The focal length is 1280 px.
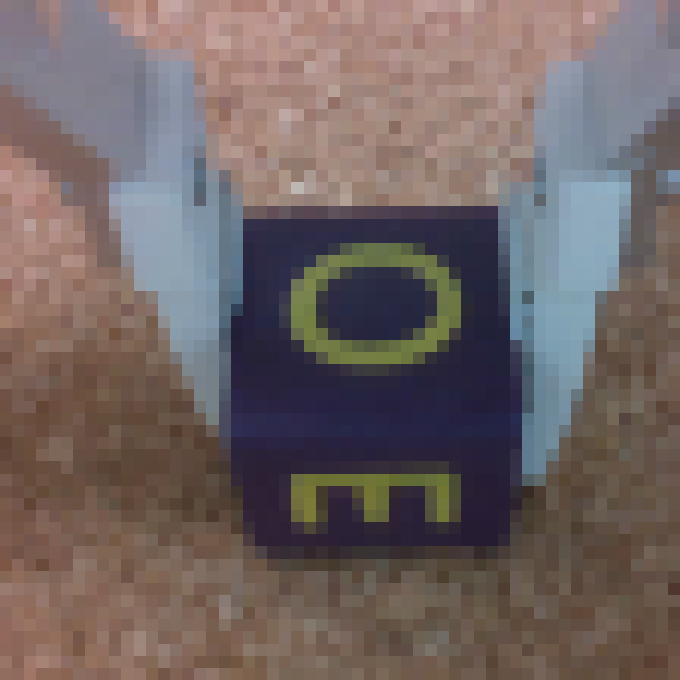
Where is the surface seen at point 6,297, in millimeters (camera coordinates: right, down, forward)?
(-52, -6, 205)

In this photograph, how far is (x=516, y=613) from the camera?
16.8 cm

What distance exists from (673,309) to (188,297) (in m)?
0.08

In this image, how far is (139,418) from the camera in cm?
19.1

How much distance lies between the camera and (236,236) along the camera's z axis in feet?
0.56

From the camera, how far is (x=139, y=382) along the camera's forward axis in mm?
194

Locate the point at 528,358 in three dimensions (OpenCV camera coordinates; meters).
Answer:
(0.024, 0.002, 0.163)

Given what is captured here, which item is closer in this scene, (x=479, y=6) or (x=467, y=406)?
(x=467, y=406)

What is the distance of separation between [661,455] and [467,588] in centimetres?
3.5

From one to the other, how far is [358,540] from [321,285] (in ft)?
0.12

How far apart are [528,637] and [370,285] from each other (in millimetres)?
51

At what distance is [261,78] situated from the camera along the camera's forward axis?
226mm

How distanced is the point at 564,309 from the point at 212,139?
0.281 feet

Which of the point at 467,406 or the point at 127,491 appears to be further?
the point at 127,491

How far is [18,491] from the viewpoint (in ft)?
0.61

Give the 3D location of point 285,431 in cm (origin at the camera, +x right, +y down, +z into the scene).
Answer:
(-0.7, 1.1, 16.0)

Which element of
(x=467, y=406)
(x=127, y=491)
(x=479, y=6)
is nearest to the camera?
(x=467, y=406)

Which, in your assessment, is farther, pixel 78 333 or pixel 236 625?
pixel 78 333

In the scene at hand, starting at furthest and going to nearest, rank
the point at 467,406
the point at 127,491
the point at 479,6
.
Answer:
the point at 479,6, the point at 127,491, the point at 467,406

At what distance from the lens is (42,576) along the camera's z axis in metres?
0.18

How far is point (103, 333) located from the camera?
0.20m

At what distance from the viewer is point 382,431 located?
0.16 m

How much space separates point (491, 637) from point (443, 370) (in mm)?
37
